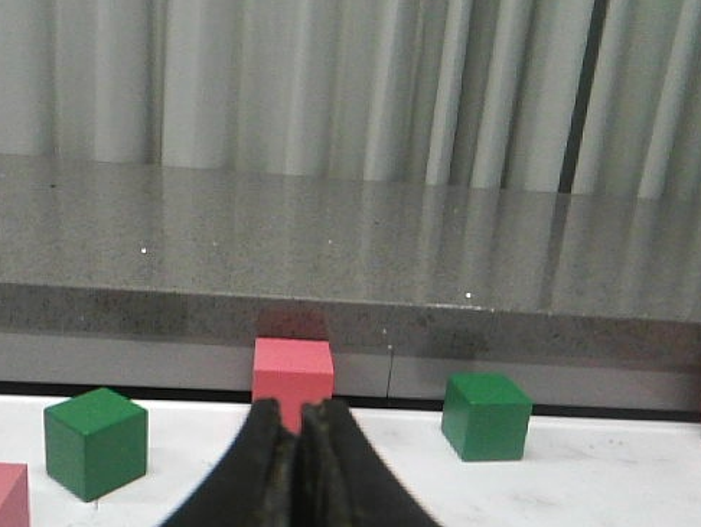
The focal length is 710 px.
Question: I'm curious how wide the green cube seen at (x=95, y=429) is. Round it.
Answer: 6 cm

